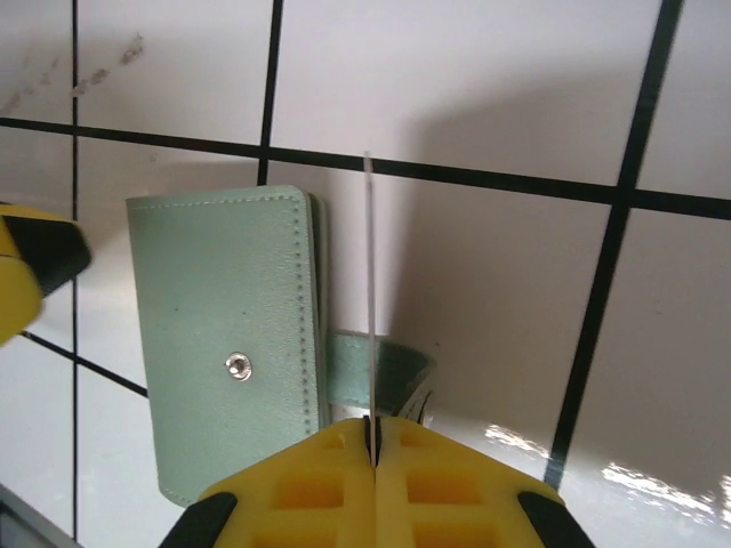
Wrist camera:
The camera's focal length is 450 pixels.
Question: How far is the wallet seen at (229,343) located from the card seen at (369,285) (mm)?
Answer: 46 millimetres.

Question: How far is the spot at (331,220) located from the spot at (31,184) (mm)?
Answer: 160 millimetres.

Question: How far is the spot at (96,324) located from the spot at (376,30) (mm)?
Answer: 164 millimetres.

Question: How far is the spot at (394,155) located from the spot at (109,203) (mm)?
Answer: 125 millimetres.

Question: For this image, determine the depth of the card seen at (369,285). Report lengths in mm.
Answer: 128 millimetres.

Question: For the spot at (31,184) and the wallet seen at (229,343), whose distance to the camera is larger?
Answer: The spot at (31,184).

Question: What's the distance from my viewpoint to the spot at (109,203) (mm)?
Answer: 179 millimetres.

